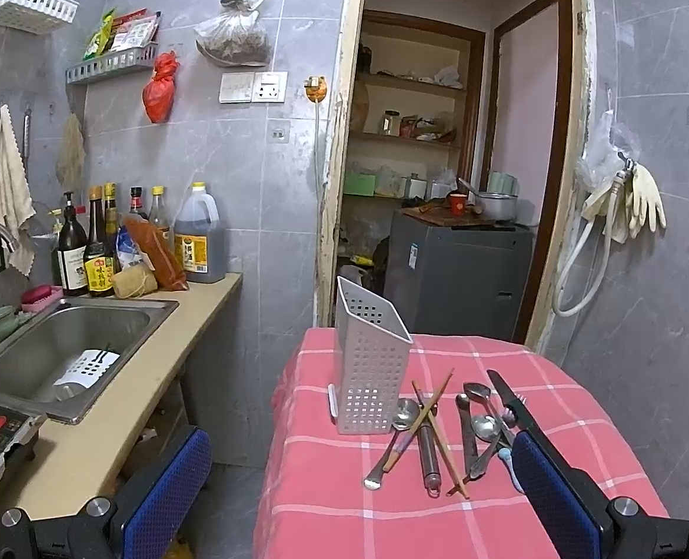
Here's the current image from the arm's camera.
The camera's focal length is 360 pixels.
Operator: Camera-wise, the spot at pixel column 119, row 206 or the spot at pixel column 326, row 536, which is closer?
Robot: That's the spot at pixel column 326, row 536.
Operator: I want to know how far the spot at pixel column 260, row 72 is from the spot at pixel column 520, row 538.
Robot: Around 1026 millimeters.
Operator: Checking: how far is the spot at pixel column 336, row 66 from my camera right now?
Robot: Approximately 814 millimeters.
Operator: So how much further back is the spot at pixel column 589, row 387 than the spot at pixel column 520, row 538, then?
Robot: Around 654 millimeters deeper.
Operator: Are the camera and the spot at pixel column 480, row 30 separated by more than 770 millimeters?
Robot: yes
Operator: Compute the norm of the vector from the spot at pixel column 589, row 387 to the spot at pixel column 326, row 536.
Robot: Best guess: 1013 millimeters.
